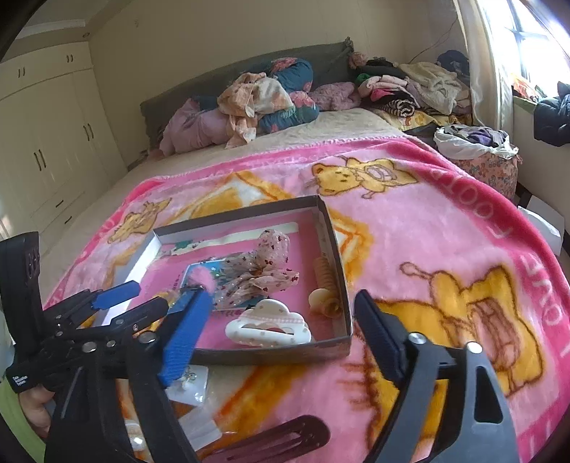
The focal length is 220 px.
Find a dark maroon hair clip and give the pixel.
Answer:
(280, 444)

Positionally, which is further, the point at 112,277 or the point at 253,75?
the point at 253,75

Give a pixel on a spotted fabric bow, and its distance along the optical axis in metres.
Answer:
(264, 269), 0.235 metres

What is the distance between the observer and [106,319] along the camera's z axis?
0.209 m

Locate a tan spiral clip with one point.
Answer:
[325, 283]

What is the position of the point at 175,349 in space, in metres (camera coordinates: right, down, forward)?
(-0.042, 0.045, 0.069)

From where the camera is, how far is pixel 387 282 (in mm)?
212

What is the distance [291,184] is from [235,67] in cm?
183.2

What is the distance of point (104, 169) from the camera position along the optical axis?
1.973 m

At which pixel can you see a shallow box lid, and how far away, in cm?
[341, 276], 19.5 cm

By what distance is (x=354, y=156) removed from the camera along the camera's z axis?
20.25 inches

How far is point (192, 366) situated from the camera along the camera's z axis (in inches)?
6.40

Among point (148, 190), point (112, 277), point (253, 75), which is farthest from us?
point (253, 75)

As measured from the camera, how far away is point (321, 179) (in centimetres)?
45.0

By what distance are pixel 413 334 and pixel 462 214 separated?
297 millimetres

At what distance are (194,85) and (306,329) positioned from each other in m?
2.255

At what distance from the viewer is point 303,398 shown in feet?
0.456

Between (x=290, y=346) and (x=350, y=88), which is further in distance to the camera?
(x=350, y=88)

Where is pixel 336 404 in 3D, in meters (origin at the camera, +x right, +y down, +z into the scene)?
(0.040, 0.132, 0.128)

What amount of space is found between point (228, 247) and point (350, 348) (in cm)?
22.5

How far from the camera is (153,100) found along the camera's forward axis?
5.677 feet

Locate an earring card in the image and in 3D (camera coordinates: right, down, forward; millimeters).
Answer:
[191, 384], at (-81, 133, 147)
